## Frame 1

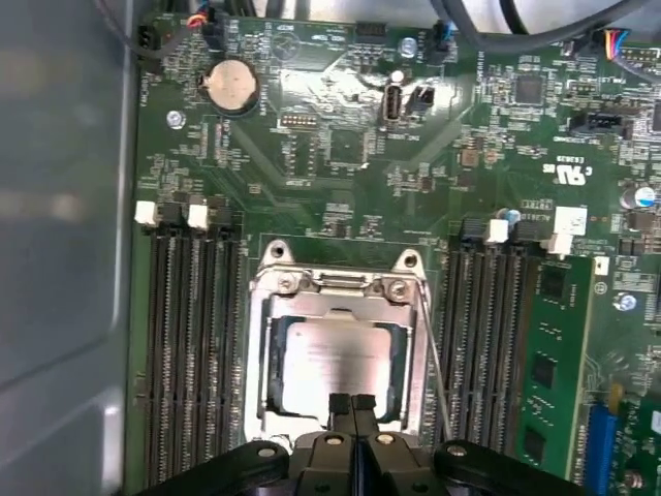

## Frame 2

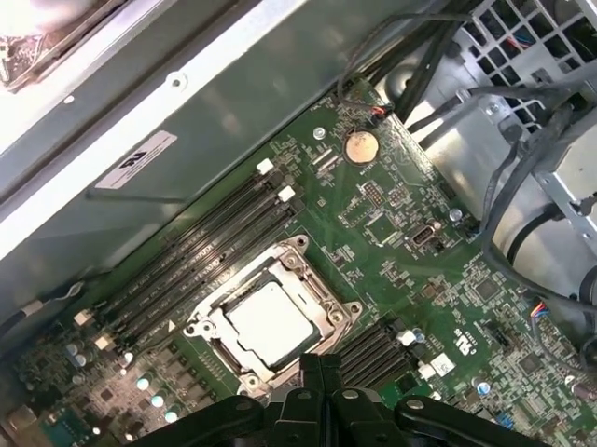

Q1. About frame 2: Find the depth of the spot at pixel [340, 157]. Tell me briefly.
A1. It's about 235 mm away.

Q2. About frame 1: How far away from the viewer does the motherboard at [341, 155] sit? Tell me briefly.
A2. Roughly 171 mm.

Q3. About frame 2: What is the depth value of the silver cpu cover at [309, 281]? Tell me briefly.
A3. Its depth is about 234 mm.

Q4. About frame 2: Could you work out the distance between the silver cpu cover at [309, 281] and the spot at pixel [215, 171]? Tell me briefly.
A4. It's about 89 mm.

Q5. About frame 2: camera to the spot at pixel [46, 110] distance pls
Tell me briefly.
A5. 86 mm, roughly.

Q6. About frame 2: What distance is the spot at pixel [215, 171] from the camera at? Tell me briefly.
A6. Estimated at 219 mm.

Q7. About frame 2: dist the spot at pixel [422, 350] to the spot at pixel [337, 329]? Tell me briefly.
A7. Somewhere around 53 mm.

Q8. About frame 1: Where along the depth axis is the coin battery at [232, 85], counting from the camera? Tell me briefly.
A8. The coin battery at [232, 85] sits about 164 mm away.

